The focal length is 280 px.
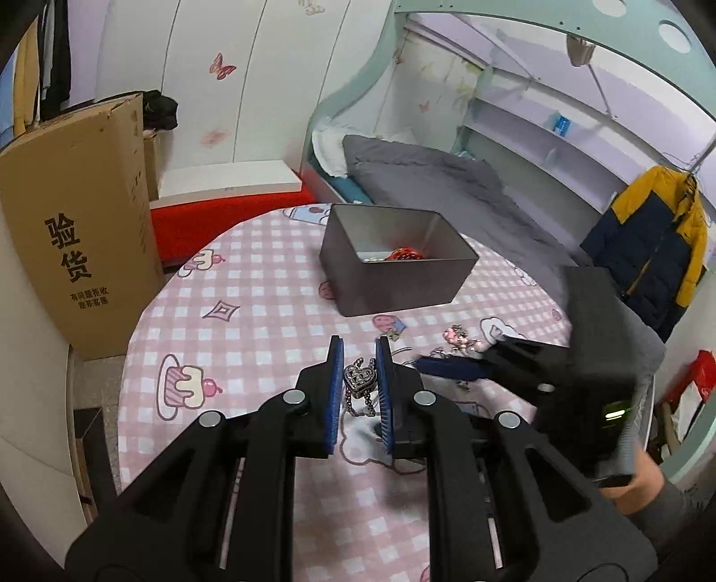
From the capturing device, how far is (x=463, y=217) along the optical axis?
1.045 meters

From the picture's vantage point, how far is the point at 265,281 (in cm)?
26.3

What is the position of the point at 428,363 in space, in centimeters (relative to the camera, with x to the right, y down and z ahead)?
(5.2, 6.6, 19.8)

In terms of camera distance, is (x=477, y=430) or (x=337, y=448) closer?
(x=477, y=430)

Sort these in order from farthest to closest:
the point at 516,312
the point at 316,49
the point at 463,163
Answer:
the point at 463,163, the point at 316,49, the point at 516,312

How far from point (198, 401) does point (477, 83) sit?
2213mm

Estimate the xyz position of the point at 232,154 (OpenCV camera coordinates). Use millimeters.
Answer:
(-634, -604, 1182)

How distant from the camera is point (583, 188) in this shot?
1.139 meters

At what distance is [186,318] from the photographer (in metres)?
0.204

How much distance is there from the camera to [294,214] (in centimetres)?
36.3

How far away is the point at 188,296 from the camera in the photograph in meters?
0.220

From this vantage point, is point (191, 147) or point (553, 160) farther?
point (553, 160)

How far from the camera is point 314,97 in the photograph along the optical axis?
1.181 meters

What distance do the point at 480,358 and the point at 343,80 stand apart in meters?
1.465

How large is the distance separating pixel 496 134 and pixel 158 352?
6.722 feet

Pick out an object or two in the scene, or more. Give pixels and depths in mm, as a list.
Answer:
- pink checked worktop (251, 287): 252 mm

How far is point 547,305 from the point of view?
0.373 m

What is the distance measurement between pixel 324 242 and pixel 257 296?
9.3cm
